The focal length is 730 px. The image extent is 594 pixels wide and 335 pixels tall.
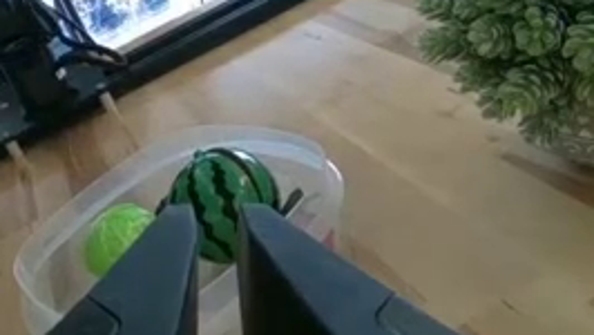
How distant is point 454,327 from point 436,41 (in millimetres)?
137

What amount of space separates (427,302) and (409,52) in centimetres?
28.3

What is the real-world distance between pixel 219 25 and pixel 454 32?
0.460 meters

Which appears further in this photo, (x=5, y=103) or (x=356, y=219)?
(x=5, y=103)

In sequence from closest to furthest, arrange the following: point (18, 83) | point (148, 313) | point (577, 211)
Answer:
point (148, 313) < point (577, 211) < point (18, 83)

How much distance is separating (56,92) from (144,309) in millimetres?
708

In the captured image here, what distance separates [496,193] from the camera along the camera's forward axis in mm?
411

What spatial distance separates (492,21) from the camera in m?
0.343

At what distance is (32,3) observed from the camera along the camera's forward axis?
70.4cm

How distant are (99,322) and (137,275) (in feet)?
0.038

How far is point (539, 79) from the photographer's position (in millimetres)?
335

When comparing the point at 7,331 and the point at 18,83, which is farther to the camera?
the point at 18,83

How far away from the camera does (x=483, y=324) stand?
13.25 inches

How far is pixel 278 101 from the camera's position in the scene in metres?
0.605

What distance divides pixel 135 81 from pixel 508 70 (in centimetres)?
49.6

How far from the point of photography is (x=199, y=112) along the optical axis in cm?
64.3

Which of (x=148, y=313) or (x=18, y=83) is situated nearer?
(x=148, y=313)

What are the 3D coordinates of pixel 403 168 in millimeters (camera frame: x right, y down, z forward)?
(61, 0, 459)

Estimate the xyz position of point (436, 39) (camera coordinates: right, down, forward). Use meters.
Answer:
(0.067, -0.065, 0.378)

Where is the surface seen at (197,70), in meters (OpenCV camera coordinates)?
(-0.102, -0.099, 0.734)

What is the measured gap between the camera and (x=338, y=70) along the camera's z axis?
0.615 m

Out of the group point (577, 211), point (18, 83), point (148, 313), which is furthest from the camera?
point (18, 83)

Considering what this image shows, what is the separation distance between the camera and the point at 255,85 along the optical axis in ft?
2.129
